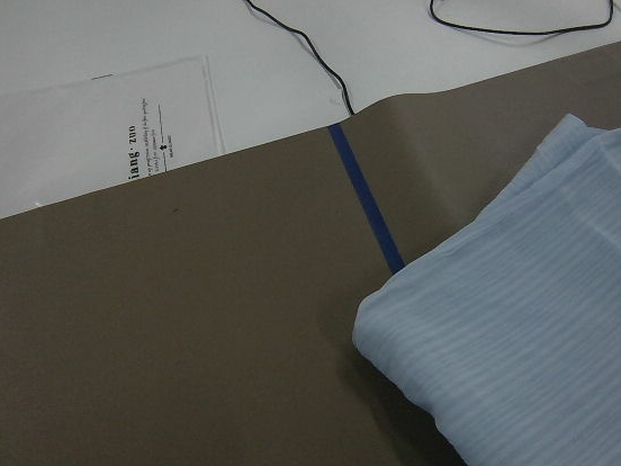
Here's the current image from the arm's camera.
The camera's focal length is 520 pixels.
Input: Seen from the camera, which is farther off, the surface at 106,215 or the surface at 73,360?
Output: the surface at 106,215
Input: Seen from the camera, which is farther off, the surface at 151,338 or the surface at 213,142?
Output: the surface at 213,142
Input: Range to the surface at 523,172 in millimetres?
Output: about 355 millimetres
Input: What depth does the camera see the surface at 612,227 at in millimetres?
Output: about 343 millimetres
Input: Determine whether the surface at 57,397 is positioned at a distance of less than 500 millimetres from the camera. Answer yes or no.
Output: yes
